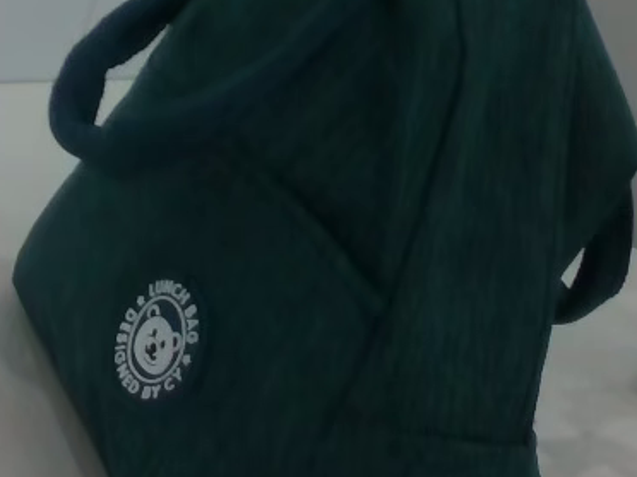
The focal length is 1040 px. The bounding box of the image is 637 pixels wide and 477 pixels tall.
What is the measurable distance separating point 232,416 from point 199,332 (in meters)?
0.028

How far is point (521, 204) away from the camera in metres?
0.276

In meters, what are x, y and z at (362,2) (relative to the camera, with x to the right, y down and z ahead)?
(0.012, -0.065, 0.283)

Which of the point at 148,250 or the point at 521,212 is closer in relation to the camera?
the point at 521,212

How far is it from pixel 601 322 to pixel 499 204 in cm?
44.6

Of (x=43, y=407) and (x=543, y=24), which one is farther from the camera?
(x=43, y=407)

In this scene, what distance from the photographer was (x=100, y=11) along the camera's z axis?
725 millimetres

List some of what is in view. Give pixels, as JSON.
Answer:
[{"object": "bag", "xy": [331, 281]}]

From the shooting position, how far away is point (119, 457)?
12.92 inches

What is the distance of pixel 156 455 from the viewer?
0.315m

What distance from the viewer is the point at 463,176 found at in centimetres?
26.9

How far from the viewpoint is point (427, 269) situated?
0.885 feet

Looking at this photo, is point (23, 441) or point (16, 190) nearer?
point (23, 441)

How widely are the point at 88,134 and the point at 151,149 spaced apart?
3.1 centimetres

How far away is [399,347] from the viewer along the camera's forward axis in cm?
27.0

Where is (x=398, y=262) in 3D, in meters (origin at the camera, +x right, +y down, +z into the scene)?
(0.021, 0.006, 0.272)

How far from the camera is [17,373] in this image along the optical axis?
38.0 cm

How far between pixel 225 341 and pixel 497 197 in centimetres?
8.9
